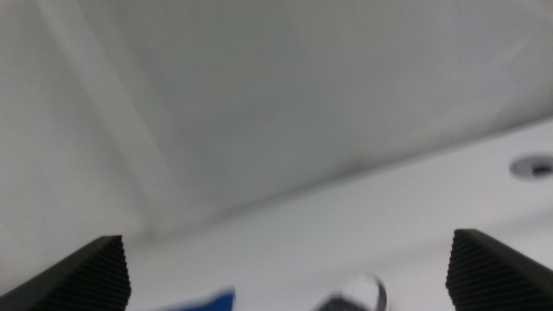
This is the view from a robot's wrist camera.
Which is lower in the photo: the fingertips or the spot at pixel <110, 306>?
The spot at pixel <110, 306> is lower in the photo.
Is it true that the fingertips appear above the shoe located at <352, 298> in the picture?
Yes.
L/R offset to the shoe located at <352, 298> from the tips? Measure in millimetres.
Approximately 63mm to the right.
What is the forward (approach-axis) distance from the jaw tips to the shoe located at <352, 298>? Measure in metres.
0.19m along the approach axis.
